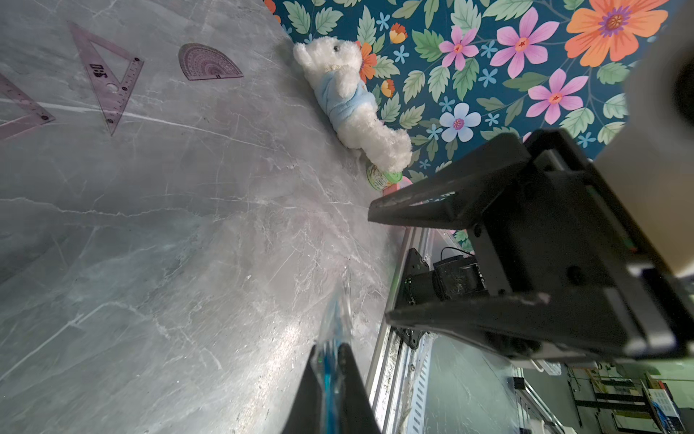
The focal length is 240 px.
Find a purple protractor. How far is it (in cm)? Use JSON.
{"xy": [206, 64], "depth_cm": 37.3}
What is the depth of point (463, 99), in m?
0.554
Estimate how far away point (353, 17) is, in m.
0.540
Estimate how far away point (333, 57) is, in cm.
46.7
